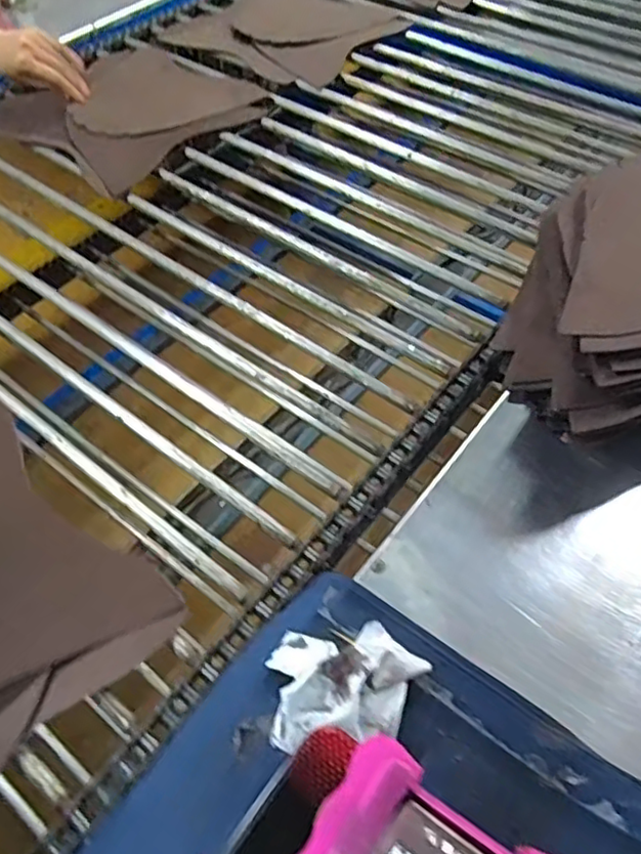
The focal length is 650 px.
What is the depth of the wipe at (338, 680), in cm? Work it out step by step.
Edges: (265, 665), (431, 665)
Actual span ≈ 10.5 cm
Span in pixels = 431 - 265 = 166 px
Depth = focal length × actual span / span in pixels = 650 × 10.5 / 166 = 41.1 cm
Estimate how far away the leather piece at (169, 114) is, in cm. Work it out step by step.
Edges: (91, 185), (261, 89)
Actual span ≈ 27.6 cm
Span in pixels = √((261 - 91)² + (185 - 89)²) = 195 px
Depth = focal length × actual span / span in pixels = 650 × 27.6 / 195 = 92.0 cm
